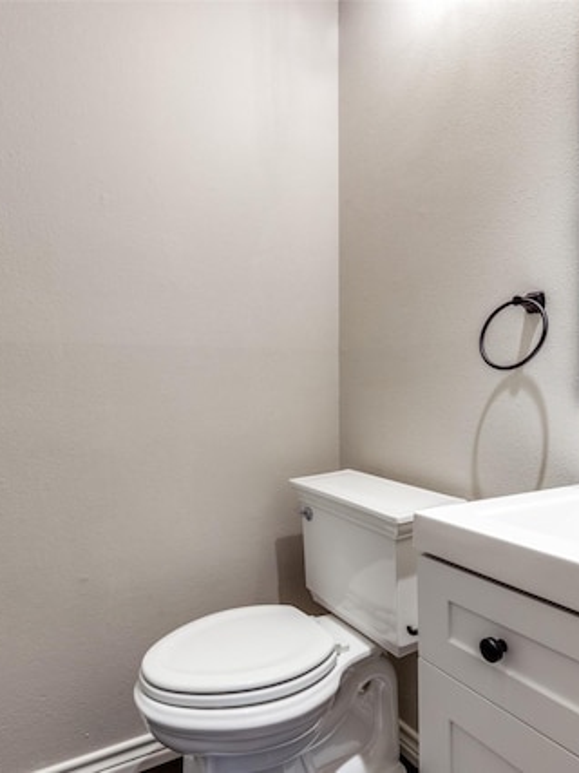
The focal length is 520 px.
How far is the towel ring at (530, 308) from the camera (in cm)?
115.0
